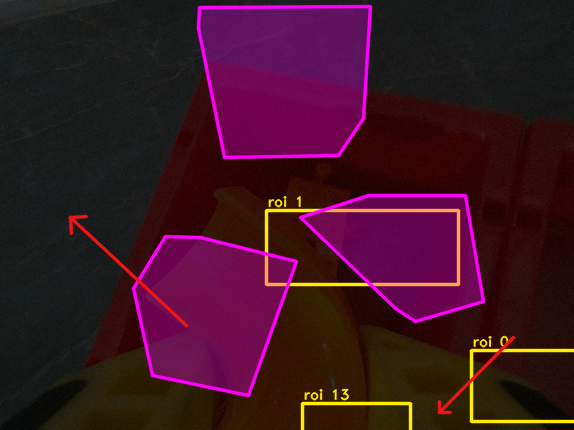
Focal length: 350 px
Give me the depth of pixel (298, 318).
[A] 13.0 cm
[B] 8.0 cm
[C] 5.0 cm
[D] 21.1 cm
[B] 8.0 cm
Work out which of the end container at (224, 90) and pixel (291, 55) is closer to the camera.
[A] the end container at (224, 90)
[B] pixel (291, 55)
[A] the end container at (224, 90)
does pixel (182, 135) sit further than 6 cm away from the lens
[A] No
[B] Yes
[B] Yes
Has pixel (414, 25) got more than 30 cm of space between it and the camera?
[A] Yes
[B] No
[B] No
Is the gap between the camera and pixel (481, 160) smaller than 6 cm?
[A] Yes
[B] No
[B] No
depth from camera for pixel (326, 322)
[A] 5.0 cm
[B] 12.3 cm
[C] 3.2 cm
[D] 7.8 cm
[D] 7.8 cm
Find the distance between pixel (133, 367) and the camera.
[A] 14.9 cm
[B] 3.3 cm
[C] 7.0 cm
[C] 7.0 cm
